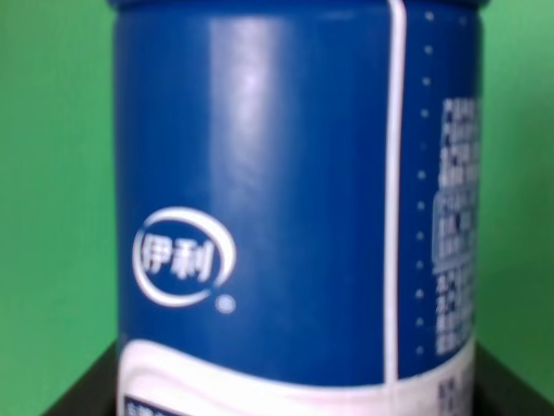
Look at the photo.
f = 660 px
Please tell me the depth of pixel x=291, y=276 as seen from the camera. 7.1cm
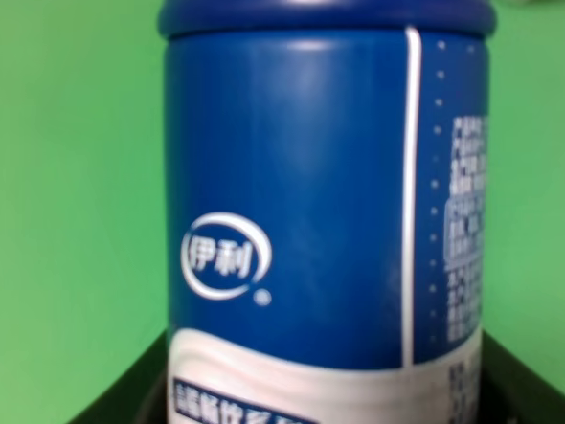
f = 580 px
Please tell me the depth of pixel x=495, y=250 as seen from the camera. 27.5cm
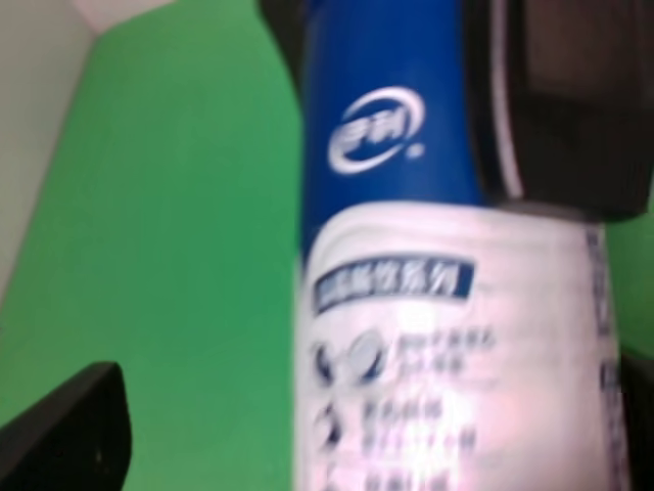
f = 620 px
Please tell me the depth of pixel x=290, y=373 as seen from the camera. 34.3cm
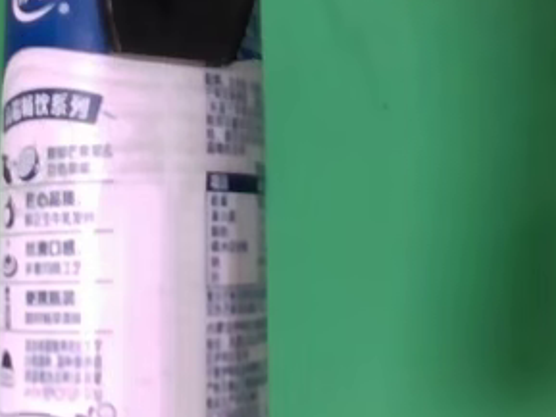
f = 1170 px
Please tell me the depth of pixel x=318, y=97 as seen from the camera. 44.5cm
